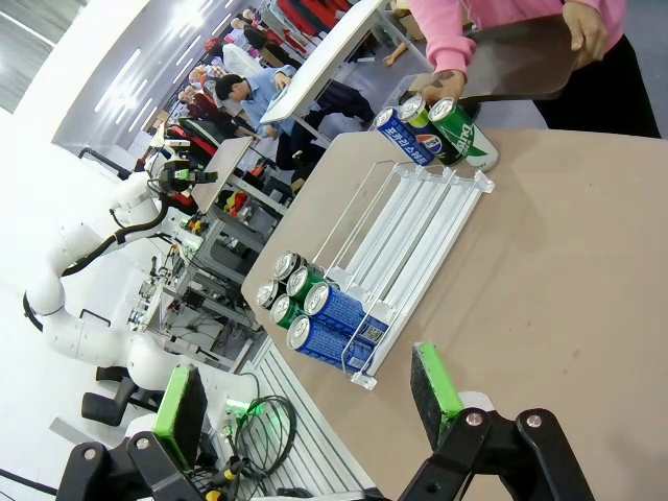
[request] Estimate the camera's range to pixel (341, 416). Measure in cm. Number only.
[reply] 57.9
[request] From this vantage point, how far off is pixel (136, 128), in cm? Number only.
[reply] 427.9
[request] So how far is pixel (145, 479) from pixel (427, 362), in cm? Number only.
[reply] 9.4
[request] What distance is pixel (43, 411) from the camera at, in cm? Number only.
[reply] 237.3
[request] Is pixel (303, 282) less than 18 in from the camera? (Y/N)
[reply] N.
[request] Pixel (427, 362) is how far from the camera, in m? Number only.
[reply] 0.124
